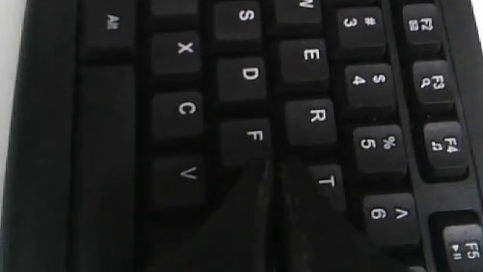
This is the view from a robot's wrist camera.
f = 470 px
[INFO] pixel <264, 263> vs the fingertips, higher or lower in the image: lower
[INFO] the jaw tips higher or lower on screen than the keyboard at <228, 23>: lower
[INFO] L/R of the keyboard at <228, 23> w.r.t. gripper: left
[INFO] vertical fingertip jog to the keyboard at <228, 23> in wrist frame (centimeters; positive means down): -4.0
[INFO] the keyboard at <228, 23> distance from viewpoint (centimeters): 14.5
